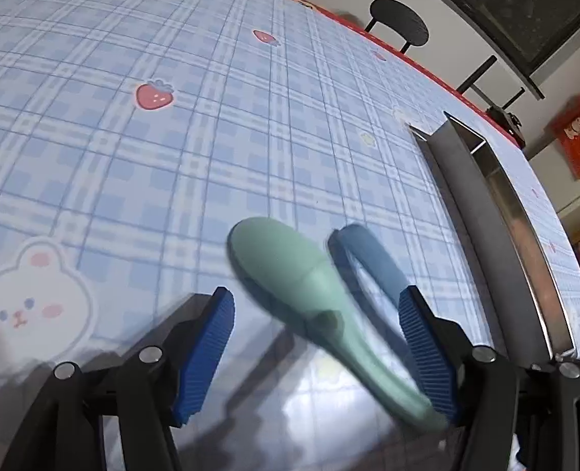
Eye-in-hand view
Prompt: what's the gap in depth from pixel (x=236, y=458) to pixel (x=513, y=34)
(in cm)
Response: 102.5

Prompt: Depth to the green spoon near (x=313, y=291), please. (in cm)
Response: 13.2

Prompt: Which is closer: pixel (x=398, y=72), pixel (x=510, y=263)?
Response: pixel (x=510, y=263)

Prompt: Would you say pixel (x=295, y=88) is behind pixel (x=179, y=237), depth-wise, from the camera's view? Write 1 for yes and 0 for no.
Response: 1

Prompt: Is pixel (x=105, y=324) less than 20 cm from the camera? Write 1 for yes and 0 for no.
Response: 1

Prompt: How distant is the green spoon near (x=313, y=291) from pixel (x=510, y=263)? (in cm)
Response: 19.2

